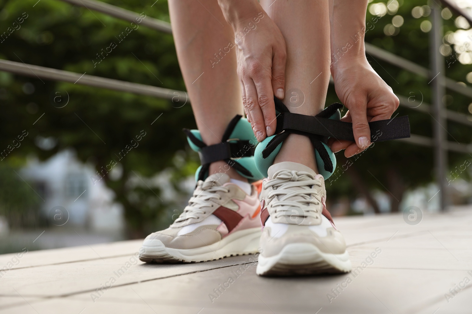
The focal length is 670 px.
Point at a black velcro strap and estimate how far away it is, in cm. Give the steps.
Position in the image: (342, 127)
Opposite edges: (277, 123), (409, 131)
Apparent size = sqrt((409 - 277)**2 + (131 - 123)**2) = 132 px
Real size ~ 20.1 cm
Depth = focal length * real size / apparent size = 670 * 20.1 / 132 = 102.0 cm
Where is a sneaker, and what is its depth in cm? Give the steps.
Position in the image: (209, 225)
Opposite edges: (142, 260), (258, 200)
Apparent size = sqrt((258 - 142)**2 + (260 - 200)**2) = 131 px
Real size ~ 23.0 cm
Depth = focal length * real size / apparent size = 670 * 23.0 / 131 = 117.6 cm
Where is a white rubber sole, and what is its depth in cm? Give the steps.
Position in the image: (205, 252)
Opposite edges: (139, 258), (258, 241)
Apparent size = sqrt((258 - 139)**2 + (258 - 241)**2) = 120 px
Real size ~ 20.5 cm
Depth = focal length * real size / apparent size = 670 * 20.5 / 120 = 114.5 cm
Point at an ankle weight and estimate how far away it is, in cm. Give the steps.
Position in the image: (322, 135)
Opposite edges: (256, 148), (409, 125)
Apparent size = sqrt((409 - 256)**2 + (148 - 125)**2) = 155 px
Real size ~ 23.8 cm
Depth = focal length * real size / apparent size = 670 * 23.8 / 155 = 102.9 cm
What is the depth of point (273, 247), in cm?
92.0
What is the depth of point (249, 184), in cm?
125.8
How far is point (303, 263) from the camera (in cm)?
89.3
